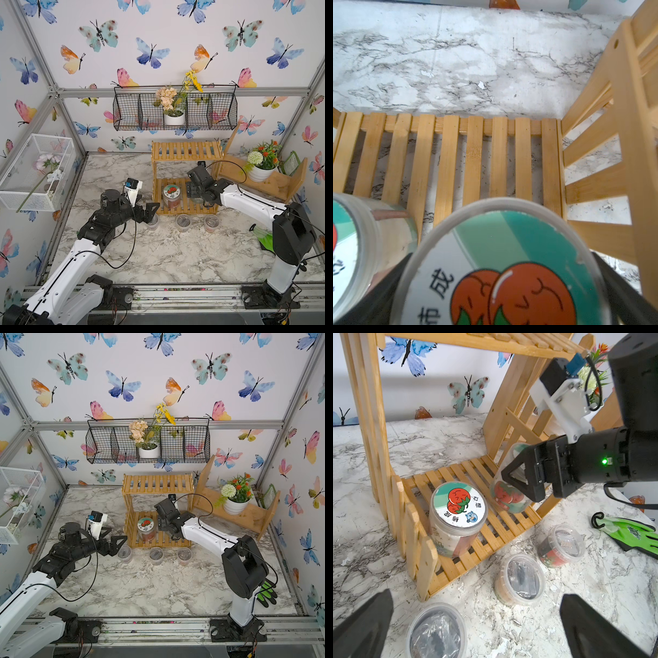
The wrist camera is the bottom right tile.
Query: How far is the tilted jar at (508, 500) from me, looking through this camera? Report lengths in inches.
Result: 12.2
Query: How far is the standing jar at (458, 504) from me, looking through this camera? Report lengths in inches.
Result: 10.1
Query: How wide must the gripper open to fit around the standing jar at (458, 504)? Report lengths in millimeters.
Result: 77
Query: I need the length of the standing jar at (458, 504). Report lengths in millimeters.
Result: 111
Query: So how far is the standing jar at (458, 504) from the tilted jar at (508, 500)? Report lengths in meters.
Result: 0.098
